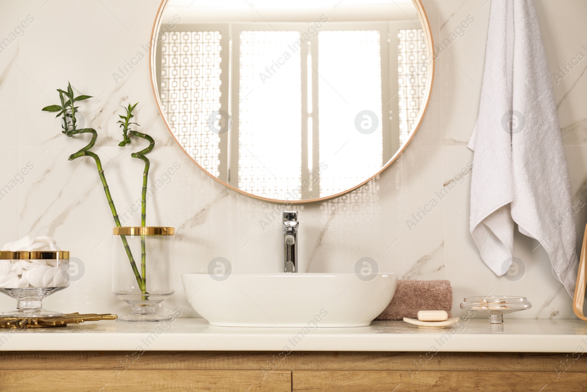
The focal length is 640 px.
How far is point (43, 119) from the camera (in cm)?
156.6
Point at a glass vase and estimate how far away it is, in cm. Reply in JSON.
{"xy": [142, 270], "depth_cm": 142.9}
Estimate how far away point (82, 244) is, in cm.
153.7
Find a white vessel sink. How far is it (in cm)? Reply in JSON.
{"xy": [289, 299], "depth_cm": 124.2}
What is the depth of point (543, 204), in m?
1.44
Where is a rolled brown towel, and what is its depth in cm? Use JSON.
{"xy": [418, 299], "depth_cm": 142.4}
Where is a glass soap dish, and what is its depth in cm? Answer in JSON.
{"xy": [495, 306], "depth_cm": 133.7}
